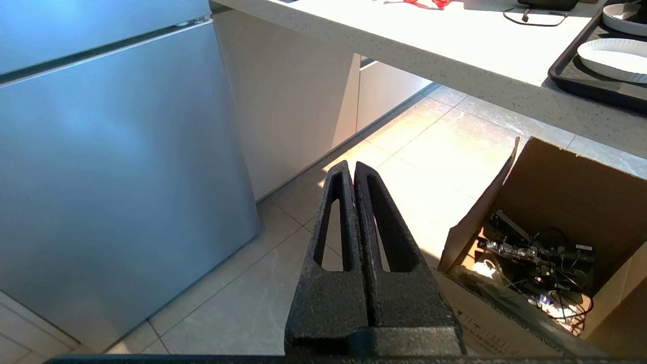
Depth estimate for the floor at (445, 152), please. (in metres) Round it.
1.53m
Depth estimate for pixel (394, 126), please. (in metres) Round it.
1.70m
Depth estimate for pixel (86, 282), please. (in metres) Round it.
0.80m
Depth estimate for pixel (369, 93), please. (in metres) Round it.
1.42m
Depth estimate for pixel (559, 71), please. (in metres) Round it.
0.38m
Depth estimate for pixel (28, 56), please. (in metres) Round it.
0.53m
